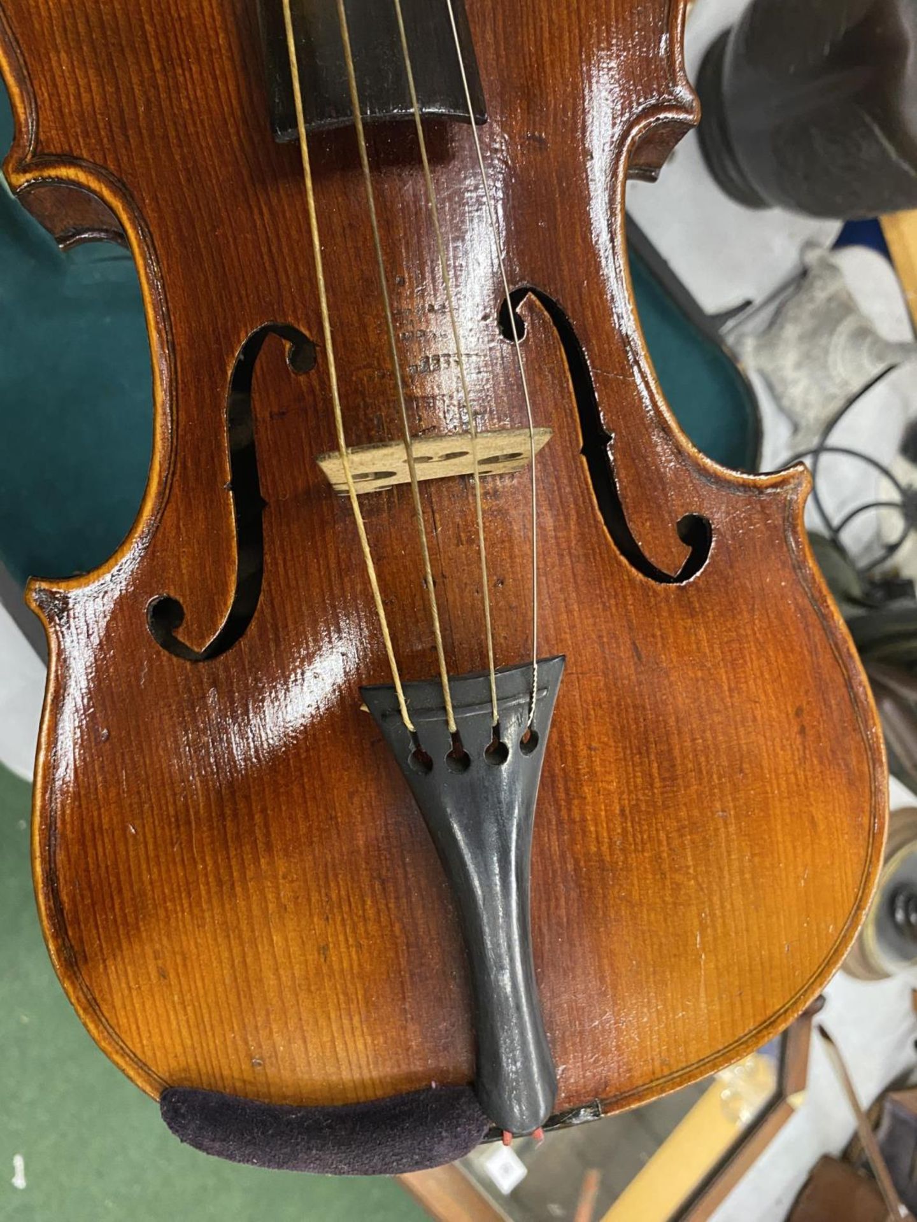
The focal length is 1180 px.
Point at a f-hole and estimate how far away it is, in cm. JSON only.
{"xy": [242, 506], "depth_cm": 28.2}
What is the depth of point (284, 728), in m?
0.274
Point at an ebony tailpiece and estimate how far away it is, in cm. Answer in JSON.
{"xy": [488, 863], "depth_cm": 25.6}
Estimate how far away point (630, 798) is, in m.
0.280
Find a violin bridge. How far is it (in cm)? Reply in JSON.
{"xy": [432, 458], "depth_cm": 26.5}
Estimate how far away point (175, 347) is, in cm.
28.3
